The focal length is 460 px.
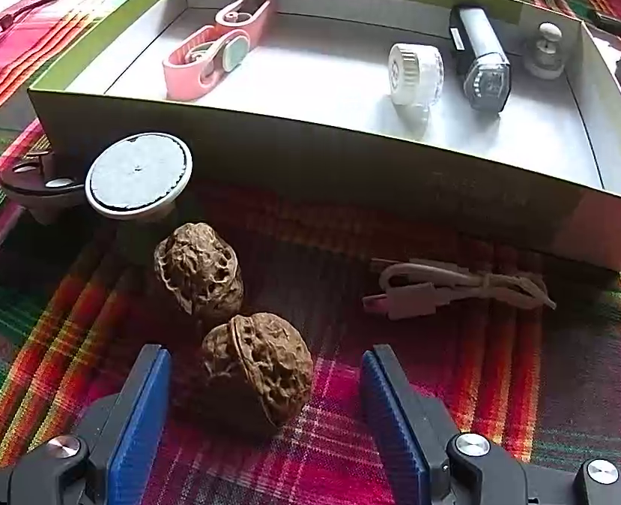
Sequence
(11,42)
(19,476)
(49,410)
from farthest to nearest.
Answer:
(11,42), (49,410), (19,476)

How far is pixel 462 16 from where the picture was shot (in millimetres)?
206

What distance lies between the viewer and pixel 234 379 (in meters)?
0.105

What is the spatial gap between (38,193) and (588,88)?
253 mm

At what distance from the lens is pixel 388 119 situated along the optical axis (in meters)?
0.192

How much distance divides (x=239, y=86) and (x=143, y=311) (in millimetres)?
117

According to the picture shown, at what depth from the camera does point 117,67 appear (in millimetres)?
201

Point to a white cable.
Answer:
(461, 293)

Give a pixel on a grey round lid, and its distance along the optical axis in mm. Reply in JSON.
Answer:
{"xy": [136, 175], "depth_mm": 127}

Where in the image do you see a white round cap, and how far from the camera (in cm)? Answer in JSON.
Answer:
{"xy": [416, 76], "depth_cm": 17.8}

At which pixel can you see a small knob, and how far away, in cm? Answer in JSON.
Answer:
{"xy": [546, 44], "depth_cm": 20.8}

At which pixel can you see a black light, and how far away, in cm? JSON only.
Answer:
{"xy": [479, 61], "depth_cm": 18.0}

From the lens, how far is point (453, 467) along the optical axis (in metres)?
0.076

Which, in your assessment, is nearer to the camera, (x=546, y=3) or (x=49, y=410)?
(x=49, y=410)

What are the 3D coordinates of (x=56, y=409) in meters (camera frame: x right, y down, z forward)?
(-0.074, 0.047, 0.116)

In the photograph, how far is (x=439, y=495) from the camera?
0.070 meters

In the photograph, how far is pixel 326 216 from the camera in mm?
160

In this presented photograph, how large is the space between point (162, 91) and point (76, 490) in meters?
0.182

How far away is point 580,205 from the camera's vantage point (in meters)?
0.131

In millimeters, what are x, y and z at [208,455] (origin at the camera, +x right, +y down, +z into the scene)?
(-26, 54, 112)

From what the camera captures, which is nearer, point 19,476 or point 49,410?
point 19,476

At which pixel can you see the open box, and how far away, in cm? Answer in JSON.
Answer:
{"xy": [618, 158], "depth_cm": 16.3}

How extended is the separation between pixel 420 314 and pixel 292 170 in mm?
63
